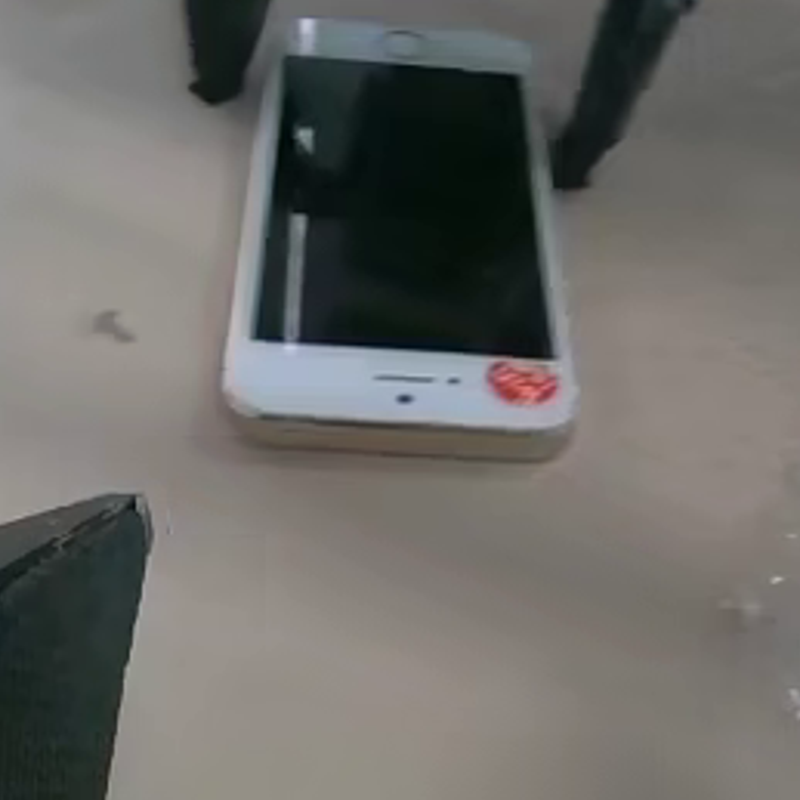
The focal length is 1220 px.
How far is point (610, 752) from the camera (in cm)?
14.6
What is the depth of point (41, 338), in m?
0.18
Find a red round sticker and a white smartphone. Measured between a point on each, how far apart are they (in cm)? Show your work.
Red round sticker: pixel (520, 384), depth ≈ 18.6 cm
White smartphone: pixel (396, 307), depth ≈ 19.5 cm
Difference across the image ≈ 2.3 cm
Depth difference = 19.5 - 18.6 = 0.9 cm
Straight-line distance = sqrt(difference across the image^2 + depth difference^2) = sqrt(2.3^2 + 0.9^2) = 2.5 cm
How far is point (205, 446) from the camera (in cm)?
17.1
